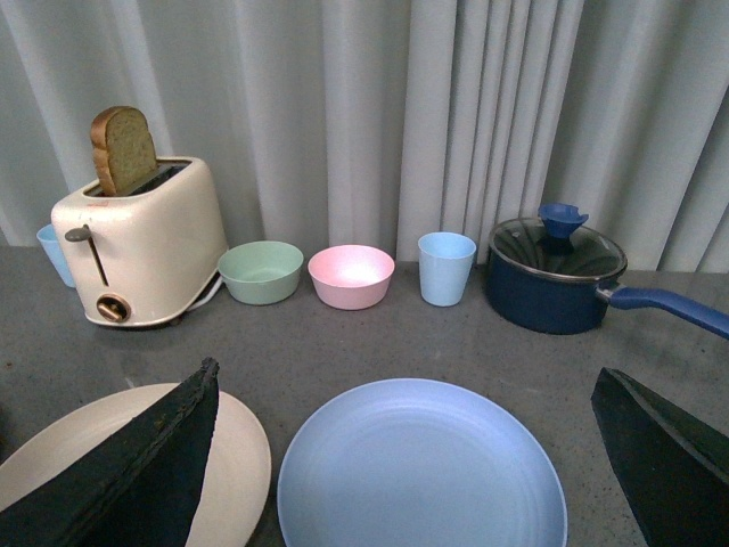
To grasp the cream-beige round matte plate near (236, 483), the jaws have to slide left.
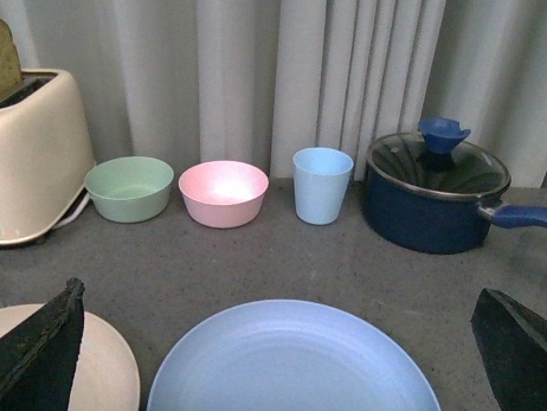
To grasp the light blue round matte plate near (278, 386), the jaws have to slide right.
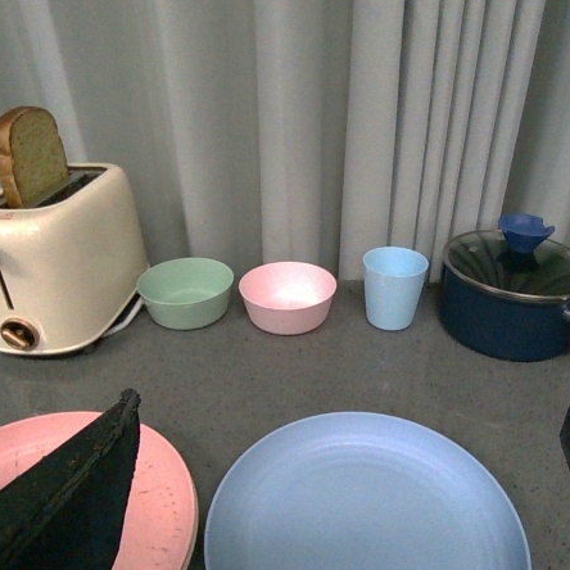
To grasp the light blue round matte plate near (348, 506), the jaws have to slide right.
